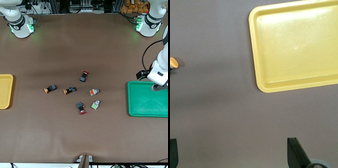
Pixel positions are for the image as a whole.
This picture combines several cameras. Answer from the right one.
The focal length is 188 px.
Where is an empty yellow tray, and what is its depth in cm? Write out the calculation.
Location: (306, 41)
Edge pixels: (303, 0), (315, 86)
Apparent size = sqrt((315 - 303)^2 + (86 - 0)^2) = 87 px
Actual size ≈ 26.4 cm
Distance = focal length * actual size / apparent size = 188 * 26.4 / 87 = 57.0 cm
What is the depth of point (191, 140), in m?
0.659
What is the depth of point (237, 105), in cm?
63.0
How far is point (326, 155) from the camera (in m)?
0.676
